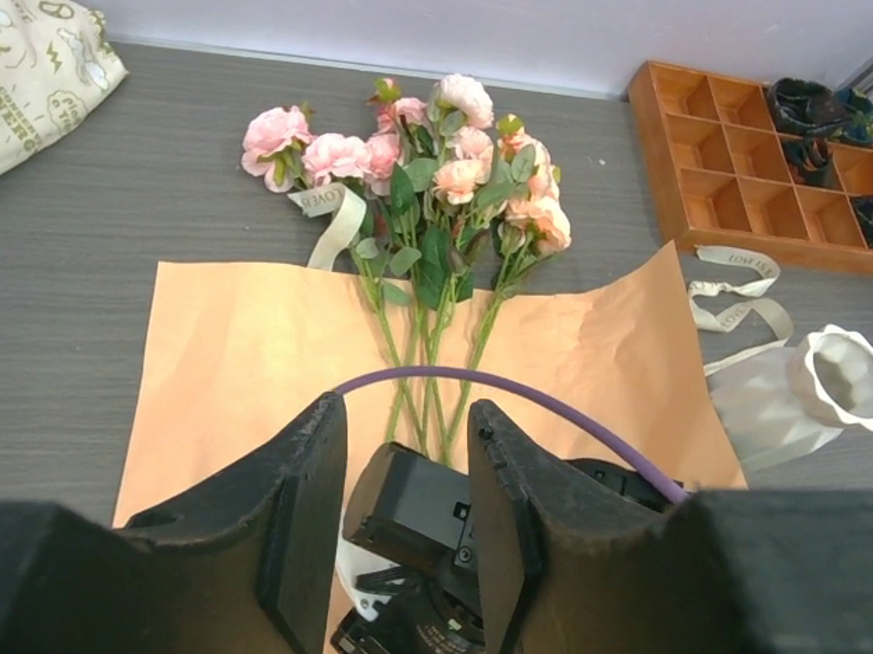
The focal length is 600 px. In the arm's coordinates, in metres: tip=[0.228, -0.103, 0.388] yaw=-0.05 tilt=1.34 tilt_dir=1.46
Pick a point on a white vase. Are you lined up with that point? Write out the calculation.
White vase: at (805, 392)
Spot straight below the gripper: (290, 561)
Error right in the picture: about 0.300 m
Error up in the picture: about 0.086 m
Picture right, in the arm's axes = (cos(yaw), sin(yaw)) = (cos(-0.05), sin(-0.05)) = (0.999, -0.050)
Picture up, in the arm's axes = (-sin(yaw), cos(yaw)) = (0.050, 0.999)
Move = error right * picture right + error up * picture up = 0.300 * (0.999, -0.050) + 0.086 * (0.050, 0.999) = (0.304, 0.071) m
Target = tip + move = (0.228, -0.103) + (0.304, 0.071) = (0.532, -0.032) m
Length of the move = sqrt(0.304^2 + 0.071^2) = 0.312 m
Lined up (within 0.02 m)? 0.312 >= 0.02, so no
